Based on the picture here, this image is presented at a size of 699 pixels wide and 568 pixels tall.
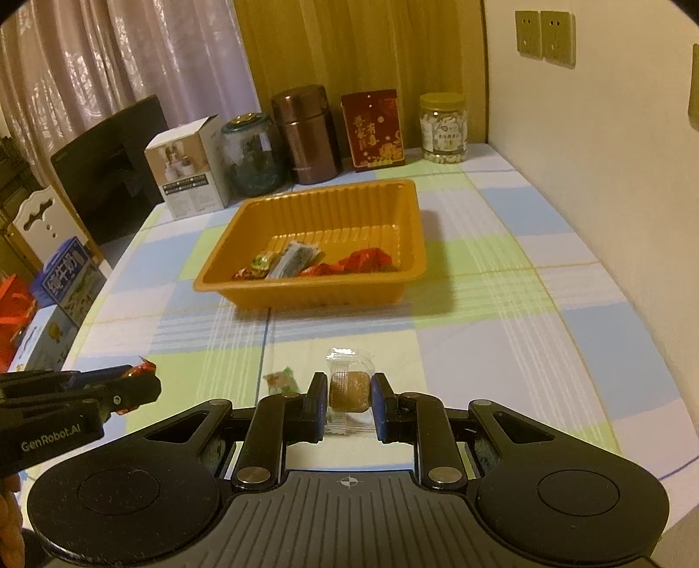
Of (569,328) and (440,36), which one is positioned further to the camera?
(440,36)

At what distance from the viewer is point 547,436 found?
0.066m

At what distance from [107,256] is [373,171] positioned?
37.39 inches

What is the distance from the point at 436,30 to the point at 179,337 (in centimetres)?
74.2

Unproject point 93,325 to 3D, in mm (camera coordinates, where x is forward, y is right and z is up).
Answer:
(446, -455, -42)

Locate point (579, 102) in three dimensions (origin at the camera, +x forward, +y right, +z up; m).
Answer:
(0.315, 0.328, 0.286)

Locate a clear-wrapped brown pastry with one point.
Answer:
[347, 389]

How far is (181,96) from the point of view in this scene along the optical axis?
117.9cm

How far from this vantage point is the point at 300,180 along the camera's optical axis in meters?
0.639

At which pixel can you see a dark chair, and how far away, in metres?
(114, 166), 0.691 metres

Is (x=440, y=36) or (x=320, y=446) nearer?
(x=320, y=446)

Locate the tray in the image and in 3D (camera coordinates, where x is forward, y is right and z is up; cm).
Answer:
(315, 295), at (37.3, -4.0, 0.8)

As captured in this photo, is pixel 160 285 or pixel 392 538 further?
pixel 160 285

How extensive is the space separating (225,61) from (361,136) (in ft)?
3.607

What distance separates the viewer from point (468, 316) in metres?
0.351

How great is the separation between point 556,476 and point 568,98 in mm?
529

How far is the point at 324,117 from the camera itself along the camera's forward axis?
0.557m

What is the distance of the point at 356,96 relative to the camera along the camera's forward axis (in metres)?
0.519

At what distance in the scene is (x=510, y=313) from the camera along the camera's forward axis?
34.2cm

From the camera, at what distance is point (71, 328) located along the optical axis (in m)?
0.707

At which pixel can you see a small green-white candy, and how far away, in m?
(282, 380), 0.318 m
